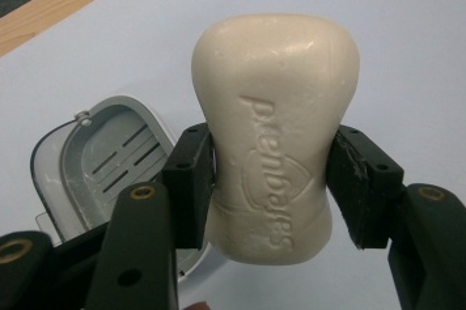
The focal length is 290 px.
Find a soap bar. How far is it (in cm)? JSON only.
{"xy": [274, 64], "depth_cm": 8.4}
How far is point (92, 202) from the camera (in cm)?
19.7
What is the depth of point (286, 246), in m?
0.10
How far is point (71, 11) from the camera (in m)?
0.26
